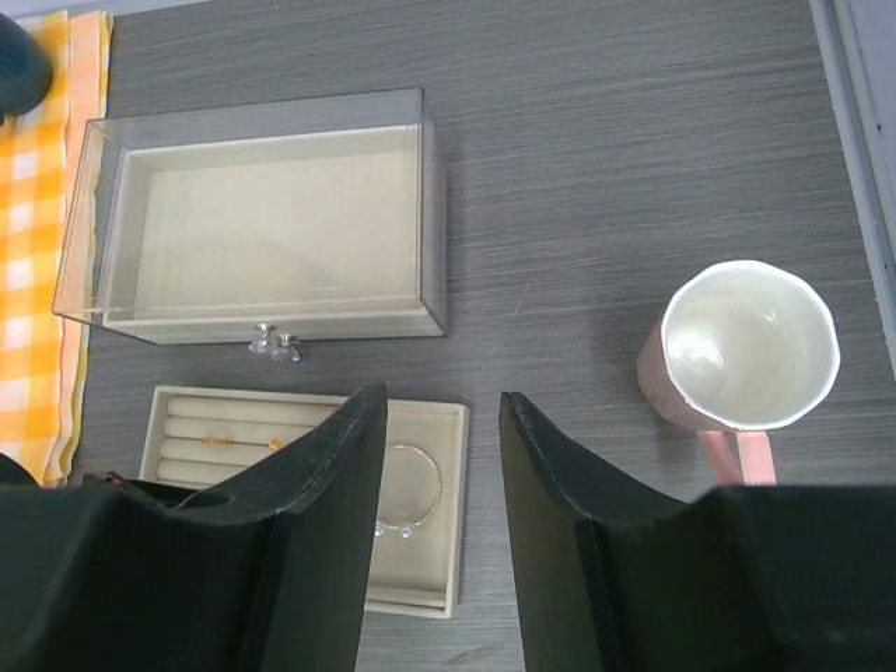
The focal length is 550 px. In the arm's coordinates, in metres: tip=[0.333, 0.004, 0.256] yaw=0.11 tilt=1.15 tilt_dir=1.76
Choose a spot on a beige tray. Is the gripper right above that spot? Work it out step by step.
Beige tray: at (415, 573)
Going straight down, the gripper lands at: (500, 452)
Error right in the picture ~ -0.057 m
Error up in the picture ~ -0.079 m
Picture right, in the arm's axes = (cos(yaw), sin(yaw)) = (cos(0.11), sin(0.11)) = (0.994, 0.110)
Picture up, in the arm's axes = (-sin(yaw), cos(yaw)) = (-0.110, 0.994)
Move = error right * picture right + error up * picture up = -0.057 * (0.994, 0.110) + (-0.079) * (-0.110, 0.994) = (-0.048, -0.085) m
Target = tip + move = (0.333, 0.004) + (-0.048, -0.085) = (0.285, -0.081) m
Distance to move = sqrt((-0.048)**2 + (-0.085)**2) = 0.098 m
Lined up (within 0.02 m)? 0.098 >= 0.02, so no
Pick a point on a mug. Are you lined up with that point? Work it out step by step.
Mug: at (738, 357)
Going straight down, the gripper lands at: (500, 452)
Error right in the picture ~ 0.155 m
Error up in the picture ~ 0.058 m
Picture right, in the arm's axes = (cos(yaw), sin(yaw)) = (cos(0.11), sin(0.11)) = (0.994, 0.110)
Picture up, in the arm's axes = (-sin(yaw), cos(yaw)) = (-0.110, 0.994)
Move = error right * picture right + error up * picture up = 0.155 * (0.994, 0.110) + 0.058 * (-0.110, 0.994) = (0.148, 0.075) m
Target = tip + move = (0.333, 0.004) + (0.148, 0.075) = (0.481, 0.079) m
Distance to move = sqrt(0.148**2 + 0.075**2) = 0.166 m
Lined up (within 0.02 m)? 0.166 >= 0.02, so no
